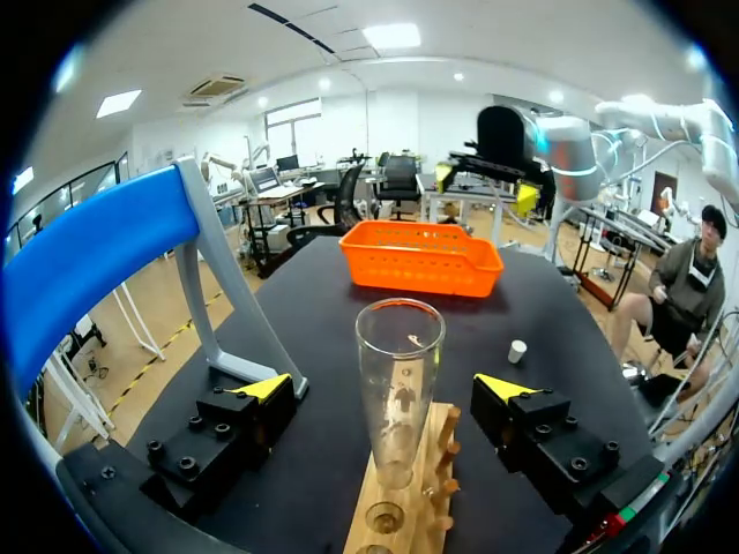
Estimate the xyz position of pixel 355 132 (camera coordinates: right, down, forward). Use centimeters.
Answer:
(-58.2, -341.0, 453.0)

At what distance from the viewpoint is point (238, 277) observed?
0.192 meters

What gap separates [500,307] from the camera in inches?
15.76

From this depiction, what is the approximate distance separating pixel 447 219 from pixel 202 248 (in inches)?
109.62

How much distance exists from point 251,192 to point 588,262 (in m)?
4.238

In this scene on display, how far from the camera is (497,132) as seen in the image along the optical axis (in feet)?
0.813

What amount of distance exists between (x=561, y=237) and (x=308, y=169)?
5.085 meters

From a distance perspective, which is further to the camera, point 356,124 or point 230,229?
point 356,124

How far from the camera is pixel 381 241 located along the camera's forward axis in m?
0.552

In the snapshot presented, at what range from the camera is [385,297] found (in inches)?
17.15

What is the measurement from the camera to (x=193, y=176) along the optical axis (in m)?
0.143

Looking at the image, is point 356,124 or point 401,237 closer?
point 401,237

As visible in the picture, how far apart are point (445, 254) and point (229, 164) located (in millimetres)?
2657

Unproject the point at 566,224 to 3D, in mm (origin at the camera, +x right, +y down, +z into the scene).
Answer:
(3806, -1330, 3887)

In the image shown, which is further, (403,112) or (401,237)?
(403,112)

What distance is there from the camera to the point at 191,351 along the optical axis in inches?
50.28

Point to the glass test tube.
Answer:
(398,382)

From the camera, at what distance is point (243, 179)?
2125mm
